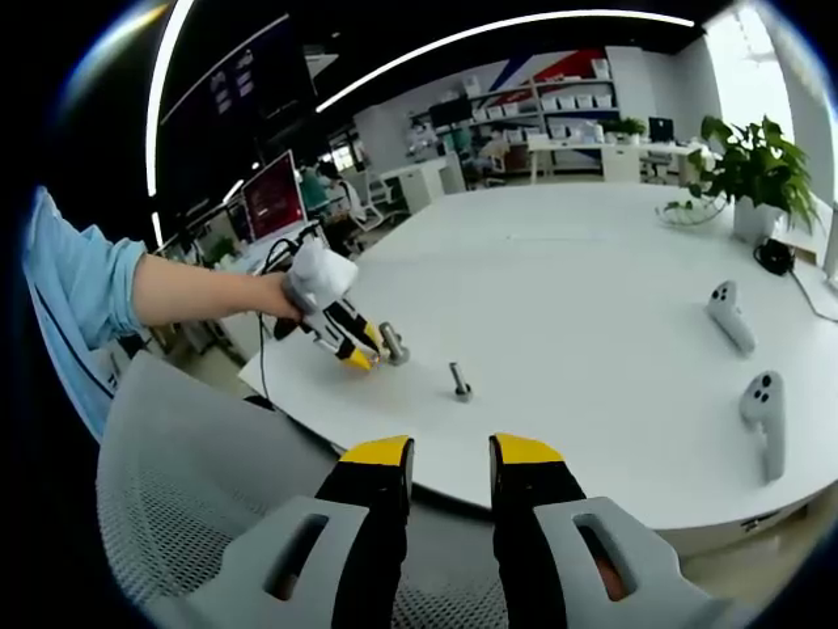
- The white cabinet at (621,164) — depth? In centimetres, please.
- Roughly 201.3 centimetres
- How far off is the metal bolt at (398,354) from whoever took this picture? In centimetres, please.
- Roughly 41.1 centimetres
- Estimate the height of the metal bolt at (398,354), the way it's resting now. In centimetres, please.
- Roughly 6.2 centimetres
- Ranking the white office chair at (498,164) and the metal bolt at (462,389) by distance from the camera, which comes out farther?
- The white office chair
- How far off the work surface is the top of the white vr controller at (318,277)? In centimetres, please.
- Roughly 21.2 centimetres
